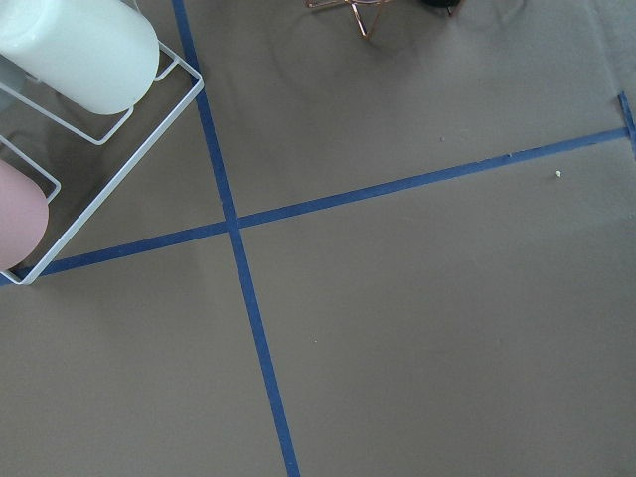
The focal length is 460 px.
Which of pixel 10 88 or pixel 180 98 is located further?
pixel 180 98

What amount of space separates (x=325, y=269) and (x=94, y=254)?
0.20m

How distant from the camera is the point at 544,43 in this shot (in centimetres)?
45.8

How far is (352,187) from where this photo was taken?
0.42 metres

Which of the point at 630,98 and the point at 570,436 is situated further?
the point at 630,98

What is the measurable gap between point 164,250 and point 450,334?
263 mm

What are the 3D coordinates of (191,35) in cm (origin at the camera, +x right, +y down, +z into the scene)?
(-11.5, -18.7, 41.9)

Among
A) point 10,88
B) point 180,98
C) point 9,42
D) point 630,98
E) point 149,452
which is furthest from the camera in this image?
point 630,98

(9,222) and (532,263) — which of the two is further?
(532,263)

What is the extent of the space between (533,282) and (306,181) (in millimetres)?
230

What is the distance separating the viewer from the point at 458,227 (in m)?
0.43

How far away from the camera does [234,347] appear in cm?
39.4

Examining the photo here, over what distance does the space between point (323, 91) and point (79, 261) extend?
10.24 inches

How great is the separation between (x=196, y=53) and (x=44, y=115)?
0.14 meters

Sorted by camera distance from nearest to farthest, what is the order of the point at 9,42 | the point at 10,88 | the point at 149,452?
the point at 9,42 → the point at 10,88 → the point at 149,452

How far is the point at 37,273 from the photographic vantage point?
1.249ft

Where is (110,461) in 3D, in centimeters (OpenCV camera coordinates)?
(-16.8, 17.9, 37.4)

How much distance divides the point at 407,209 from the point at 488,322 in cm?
12.6

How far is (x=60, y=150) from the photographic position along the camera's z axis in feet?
1.29

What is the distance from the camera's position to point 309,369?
40.0 cm

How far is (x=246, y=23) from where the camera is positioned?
0.43 metres

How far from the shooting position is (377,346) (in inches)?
16.06

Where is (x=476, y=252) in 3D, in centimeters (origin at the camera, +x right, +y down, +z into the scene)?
(14.6, 1.1, 42.7)
